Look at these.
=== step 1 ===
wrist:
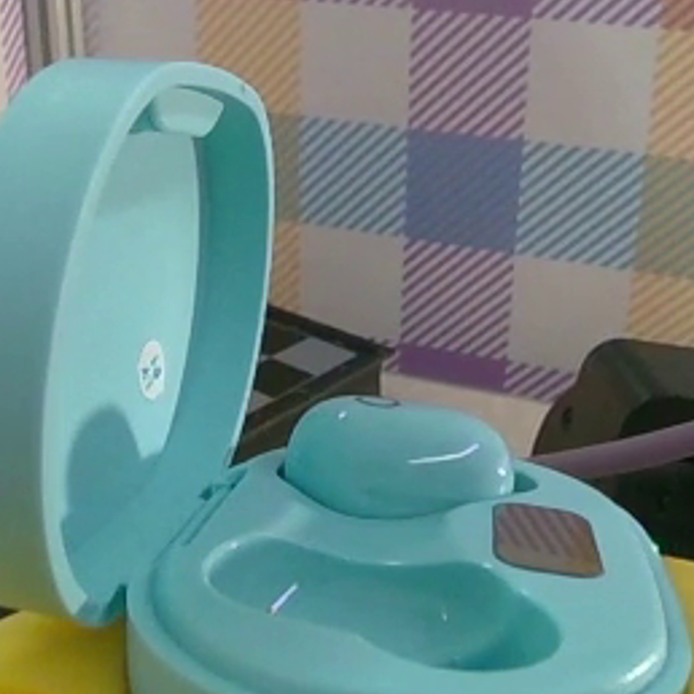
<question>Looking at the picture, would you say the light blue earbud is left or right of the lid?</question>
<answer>right</answer>
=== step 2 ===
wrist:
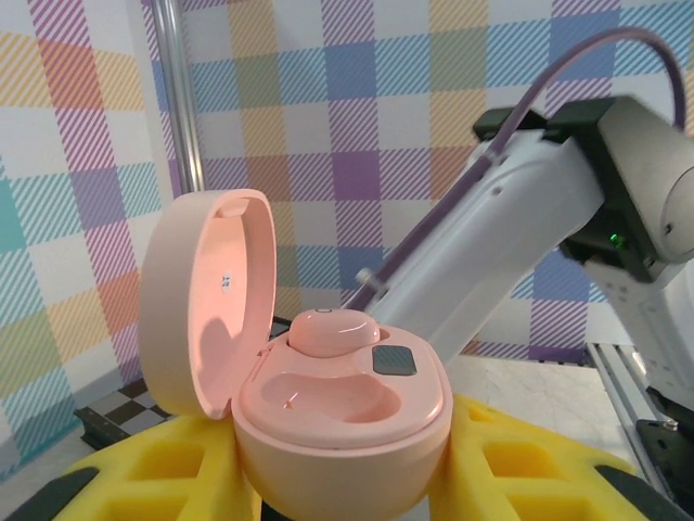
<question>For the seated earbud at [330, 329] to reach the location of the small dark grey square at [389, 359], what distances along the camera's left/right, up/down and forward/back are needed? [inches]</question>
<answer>0.5 right; 0.2 down; 0.2 back</answer>
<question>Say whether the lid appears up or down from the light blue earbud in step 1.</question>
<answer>up</answer>
